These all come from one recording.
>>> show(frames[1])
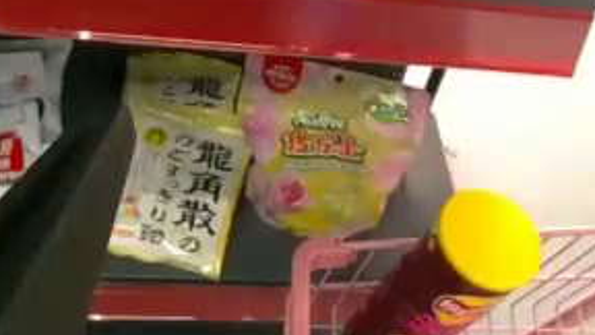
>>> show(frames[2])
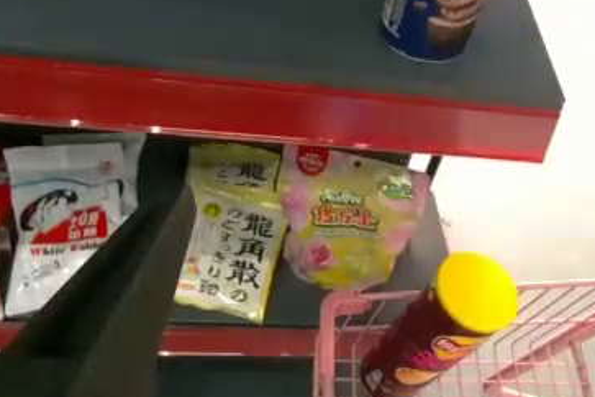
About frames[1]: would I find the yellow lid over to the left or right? Right
